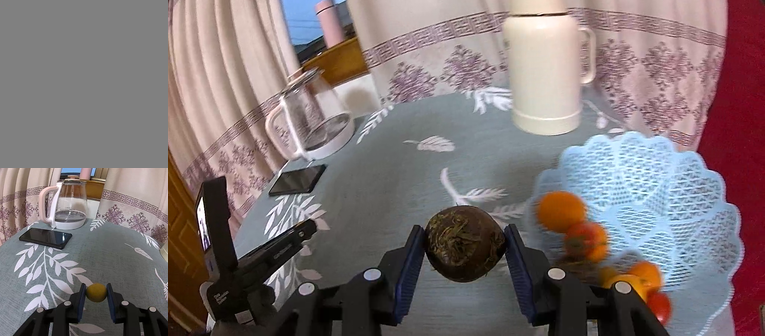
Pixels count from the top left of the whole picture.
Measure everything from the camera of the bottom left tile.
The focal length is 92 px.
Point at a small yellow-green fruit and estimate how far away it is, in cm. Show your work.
Position in the image: (96, 292)
Edges: (96, 282), (96, 302)
Span in pixels = 302 - 282 = 20 px
True span: about 2.6 cm
Depth = focal length * true span / span in pixels = 92 * 2.6 / 20 = 12.0 cm
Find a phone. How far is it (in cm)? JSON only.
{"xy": [45, 238], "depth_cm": 22.9}
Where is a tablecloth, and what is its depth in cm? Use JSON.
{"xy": [104, 258], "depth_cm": 22.7}
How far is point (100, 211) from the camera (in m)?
0.418
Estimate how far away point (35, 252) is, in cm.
19.1
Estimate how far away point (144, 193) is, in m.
0.329
